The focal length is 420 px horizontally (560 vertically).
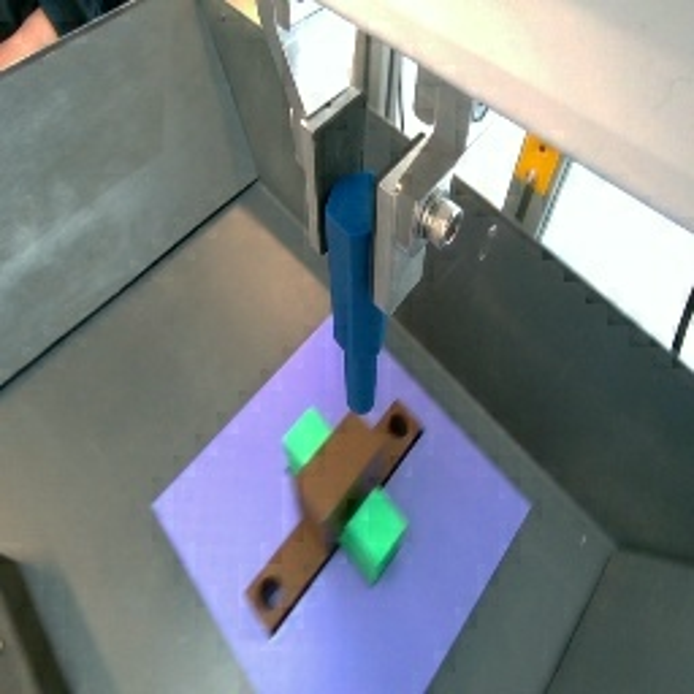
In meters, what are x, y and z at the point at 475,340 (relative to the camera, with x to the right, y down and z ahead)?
(0.140, -0.005, 0.432)

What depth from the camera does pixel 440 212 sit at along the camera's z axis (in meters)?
0.11

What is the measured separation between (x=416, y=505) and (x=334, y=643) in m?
0.10

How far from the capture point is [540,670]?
0.35 m

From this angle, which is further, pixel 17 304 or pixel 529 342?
pixel 17 304

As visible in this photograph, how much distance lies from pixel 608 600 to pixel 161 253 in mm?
553

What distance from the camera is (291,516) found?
354 mm

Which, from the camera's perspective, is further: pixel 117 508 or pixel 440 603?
pixel 117 508

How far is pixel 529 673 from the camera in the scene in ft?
1.16

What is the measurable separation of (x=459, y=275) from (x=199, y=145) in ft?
1.19

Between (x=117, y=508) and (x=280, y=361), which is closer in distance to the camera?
(x=117, y=508)

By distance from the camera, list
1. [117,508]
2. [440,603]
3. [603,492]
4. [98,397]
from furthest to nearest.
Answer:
[98,397] → [117,508] → [603,492] → [440,603]

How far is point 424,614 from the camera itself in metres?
0.32

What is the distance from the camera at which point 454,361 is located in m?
0.46

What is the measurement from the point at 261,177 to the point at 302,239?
0.334 feet

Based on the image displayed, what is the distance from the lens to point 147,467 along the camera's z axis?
16.83 inches

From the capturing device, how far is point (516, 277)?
0.38 m

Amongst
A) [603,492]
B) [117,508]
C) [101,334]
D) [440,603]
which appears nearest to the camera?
[440,603]

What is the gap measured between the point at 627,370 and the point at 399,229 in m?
0.31

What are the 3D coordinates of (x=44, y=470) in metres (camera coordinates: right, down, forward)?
(-0.300, 0.094, 0.426)

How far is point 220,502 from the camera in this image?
0.36 metres

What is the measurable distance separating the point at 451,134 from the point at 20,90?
544mm

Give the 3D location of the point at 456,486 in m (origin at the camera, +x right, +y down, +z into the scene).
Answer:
(0.101, 0.091, 0.364)
